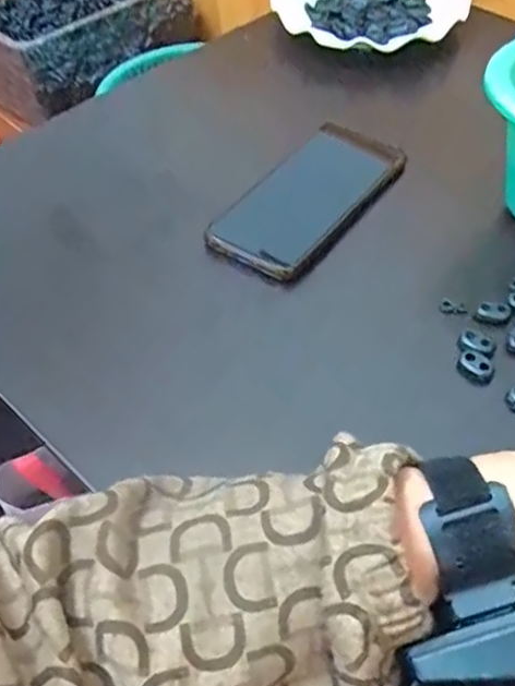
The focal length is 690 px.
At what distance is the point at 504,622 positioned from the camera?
265 mm

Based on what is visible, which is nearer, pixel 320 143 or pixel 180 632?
pixel 180 632

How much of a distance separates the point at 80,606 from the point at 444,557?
0.459ft

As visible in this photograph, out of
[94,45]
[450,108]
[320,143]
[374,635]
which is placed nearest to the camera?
[374,635]

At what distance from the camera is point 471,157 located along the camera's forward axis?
0.611 m

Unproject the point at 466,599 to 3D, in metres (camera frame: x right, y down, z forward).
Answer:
(0.084, 0.103, 0.271)

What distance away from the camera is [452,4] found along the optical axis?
64.4cm

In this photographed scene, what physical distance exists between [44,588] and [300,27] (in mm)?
543

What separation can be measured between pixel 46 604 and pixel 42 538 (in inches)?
0.96

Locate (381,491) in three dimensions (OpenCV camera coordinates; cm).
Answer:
(4.7, 5.6, 25.8)

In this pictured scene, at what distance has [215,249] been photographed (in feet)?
1.558

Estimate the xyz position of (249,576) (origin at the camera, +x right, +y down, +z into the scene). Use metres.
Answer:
(-0.003, 0.090, 0.261)

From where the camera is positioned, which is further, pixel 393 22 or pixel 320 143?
pixel 393 22

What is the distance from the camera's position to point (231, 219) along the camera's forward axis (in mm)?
501

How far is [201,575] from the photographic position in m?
0.264

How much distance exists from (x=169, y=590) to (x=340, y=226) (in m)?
0.298

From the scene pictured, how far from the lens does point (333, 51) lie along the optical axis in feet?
1.978

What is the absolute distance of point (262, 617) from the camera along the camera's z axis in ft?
0.841

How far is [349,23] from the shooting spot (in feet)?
2.061

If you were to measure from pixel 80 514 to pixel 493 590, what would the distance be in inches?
6.61

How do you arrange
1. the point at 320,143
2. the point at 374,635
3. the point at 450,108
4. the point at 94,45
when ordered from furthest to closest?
the point at 94,45
the point at 450,108
the point at 320,143
the point at 374,635

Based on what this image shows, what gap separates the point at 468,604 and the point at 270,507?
0.291 ft

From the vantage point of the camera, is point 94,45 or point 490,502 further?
point 94,45
